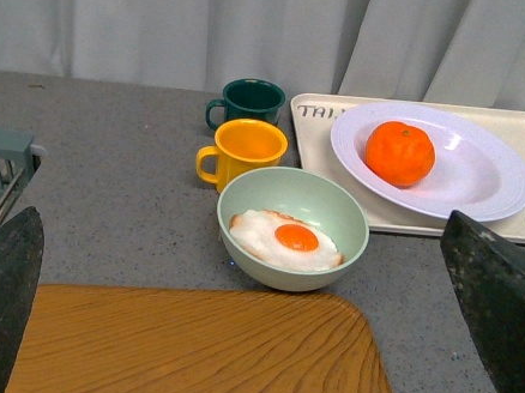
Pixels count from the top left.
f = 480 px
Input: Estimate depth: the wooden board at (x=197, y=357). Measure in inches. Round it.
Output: The depth is 14 in.
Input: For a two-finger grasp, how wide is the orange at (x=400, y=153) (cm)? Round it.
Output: That'd be about 7 cm.
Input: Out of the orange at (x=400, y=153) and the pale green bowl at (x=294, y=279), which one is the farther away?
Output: It's the orange.
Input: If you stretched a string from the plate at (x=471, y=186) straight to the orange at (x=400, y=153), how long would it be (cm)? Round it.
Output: Straight line: 12 cm.
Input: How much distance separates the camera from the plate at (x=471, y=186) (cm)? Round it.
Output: Looks like 56 cm.
